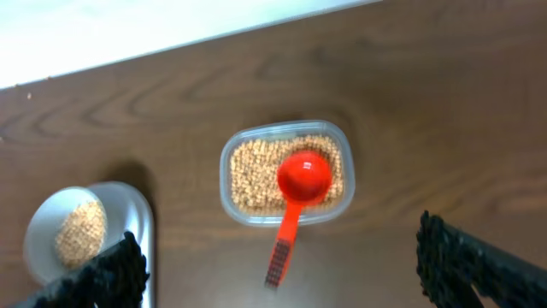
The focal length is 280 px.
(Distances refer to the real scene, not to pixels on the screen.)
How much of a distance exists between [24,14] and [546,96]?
2.426ft

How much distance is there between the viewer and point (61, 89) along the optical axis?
53.4 centimetres

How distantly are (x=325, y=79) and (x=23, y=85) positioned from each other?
1.967 ft

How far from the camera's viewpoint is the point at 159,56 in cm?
50.8

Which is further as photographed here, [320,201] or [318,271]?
[318,271]

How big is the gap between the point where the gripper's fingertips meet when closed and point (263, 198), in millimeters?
255

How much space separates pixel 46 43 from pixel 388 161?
57.7 centimetres

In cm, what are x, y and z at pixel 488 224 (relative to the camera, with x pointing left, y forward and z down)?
(-26.8, 33.8, 8.9)

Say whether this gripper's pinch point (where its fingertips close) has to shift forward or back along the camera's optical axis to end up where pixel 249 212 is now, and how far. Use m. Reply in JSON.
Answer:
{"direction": "forward", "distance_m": 0.243}

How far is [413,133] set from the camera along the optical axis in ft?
1.265

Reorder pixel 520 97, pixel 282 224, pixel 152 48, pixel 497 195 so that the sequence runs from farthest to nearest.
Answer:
pixel 152 48 → pixel 520 97 → pixel 497 195 → pixel 282 224

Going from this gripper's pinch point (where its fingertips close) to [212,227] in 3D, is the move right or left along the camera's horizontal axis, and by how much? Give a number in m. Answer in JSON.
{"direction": "left", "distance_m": 0.085}

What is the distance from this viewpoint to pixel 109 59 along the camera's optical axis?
0.516 meters

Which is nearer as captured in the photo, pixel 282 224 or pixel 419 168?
pixel 282 224

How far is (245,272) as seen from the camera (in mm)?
379

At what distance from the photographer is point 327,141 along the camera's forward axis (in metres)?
0.352

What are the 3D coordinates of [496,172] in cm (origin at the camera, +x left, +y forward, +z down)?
(-28.9, 35.2, 2.6)

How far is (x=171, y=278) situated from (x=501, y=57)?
567 mm

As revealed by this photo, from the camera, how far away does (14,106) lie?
21.53 inches

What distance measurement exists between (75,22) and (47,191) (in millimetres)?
287

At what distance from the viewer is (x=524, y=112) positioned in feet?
1.199

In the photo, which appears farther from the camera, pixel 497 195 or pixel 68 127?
pixel 68 127

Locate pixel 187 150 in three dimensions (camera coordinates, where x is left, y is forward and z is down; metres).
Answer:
(0.134, 0.447, -0.004)

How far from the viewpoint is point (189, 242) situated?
406 mm

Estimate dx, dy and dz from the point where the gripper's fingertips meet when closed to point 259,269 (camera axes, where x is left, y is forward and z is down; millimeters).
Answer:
(16, 282, 125)

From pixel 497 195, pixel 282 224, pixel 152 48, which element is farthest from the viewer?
pixel 152 48

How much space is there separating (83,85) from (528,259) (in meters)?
0.735
